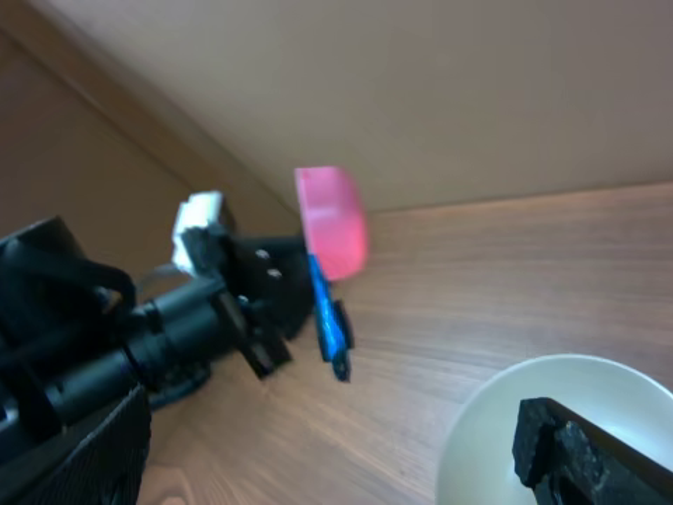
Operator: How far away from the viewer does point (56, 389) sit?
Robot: About 24.5 centimetres from the camera.
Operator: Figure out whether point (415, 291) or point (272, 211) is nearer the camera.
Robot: I'd say point (415, 291).
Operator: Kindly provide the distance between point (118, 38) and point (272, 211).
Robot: 43.2 centimetres
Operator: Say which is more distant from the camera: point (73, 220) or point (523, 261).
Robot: That's point (73, 220).
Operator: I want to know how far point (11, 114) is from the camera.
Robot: About 76.4 centimetres from the camera.
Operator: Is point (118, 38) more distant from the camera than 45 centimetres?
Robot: yes
